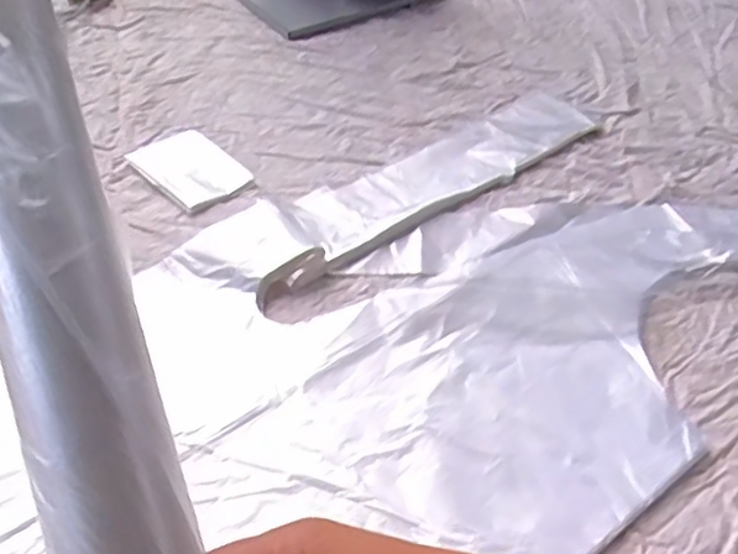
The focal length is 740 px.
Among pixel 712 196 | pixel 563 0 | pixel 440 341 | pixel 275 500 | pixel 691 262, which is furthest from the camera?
pixel 563 0

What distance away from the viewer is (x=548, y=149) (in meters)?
0.623

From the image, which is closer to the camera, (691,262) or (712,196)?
(691,262)

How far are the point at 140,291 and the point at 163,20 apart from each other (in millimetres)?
382

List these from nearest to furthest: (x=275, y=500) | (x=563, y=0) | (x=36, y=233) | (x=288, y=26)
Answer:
(x=36, y=233)
(x=275, y=500)
(x=288, y=26)
(x=563, y=0)

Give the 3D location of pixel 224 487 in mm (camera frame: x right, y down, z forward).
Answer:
(-76, 111, 390)

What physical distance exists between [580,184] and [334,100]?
0.229m

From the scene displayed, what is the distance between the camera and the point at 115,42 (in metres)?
0.696

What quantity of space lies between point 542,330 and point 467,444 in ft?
0.358

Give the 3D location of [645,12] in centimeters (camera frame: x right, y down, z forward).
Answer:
(31.0, -29.6, 83.0)

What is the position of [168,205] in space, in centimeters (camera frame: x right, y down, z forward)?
(-14.8, -5.3, 54.7)

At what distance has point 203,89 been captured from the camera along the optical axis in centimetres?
66.1

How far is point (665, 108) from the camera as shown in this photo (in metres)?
0.692

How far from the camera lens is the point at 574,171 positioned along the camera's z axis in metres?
0.612

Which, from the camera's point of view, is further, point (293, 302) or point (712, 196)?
point (712, 196)

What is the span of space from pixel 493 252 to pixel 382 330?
0.112 metres

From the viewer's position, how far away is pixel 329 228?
0.533 metres

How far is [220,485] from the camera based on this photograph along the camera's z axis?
391mm

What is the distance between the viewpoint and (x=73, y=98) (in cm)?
24.3

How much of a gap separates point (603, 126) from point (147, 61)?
0.419m

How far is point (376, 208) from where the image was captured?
0.557 m

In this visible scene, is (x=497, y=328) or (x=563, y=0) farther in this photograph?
(x=563, y=0)

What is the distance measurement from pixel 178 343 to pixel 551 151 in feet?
1.163
